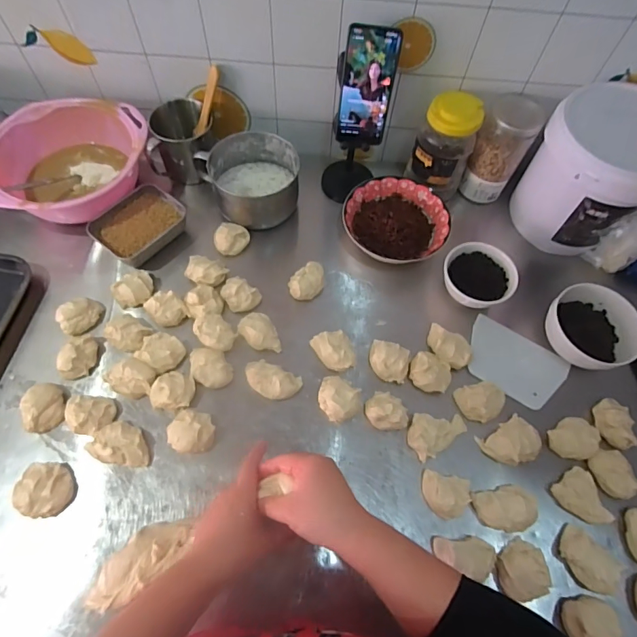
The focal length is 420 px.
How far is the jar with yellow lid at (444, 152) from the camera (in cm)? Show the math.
Edge pixels: (473, 94), (434, 193)
Physical size parallel to the image plane ≈ 17.9 cm
Apparent size = sqrt((473 - 434)^2 + (193 - 94)^2) = 106 px
Distance = focal length * physical size / apparent size = 420 * 17.9 / 106 = 70.9 cm
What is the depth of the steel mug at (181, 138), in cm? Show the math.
Edge pixels: (181, 98), (182, 184)
Physical size parallel to the image plane ≈ 15.2 cm
Apparent size = sqrt((182 - 181)^2 + (184 - 98)^2) = 86 px
Distance = focal length * physical size / apparent size = 420 * 15.2 / 86 = 74.2 cm
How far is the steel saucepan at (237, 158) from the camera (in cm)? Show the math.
Edge pixels: (194, 157), (299, 157)
Physical size parallel to the image plane ≈ 17.7 cm
Apparent size = 299 - 194 = 105 px
Distance = focal length * physical size / apparent size = 420 * 17.7 / 105 = 70.8 cm
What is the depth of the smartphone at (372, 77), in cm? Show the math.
Edge pixels: (379, 25), (355, 146)
Physical size parallel to the image plane ≈ 18.6 cm
Apparent size = sqrt((379 - 355)^2 + (146 - 25)^2) = 123 px
Distance = focal length * physical size / apparent size = 420 * 18.6 / 123 = 63.5 cm
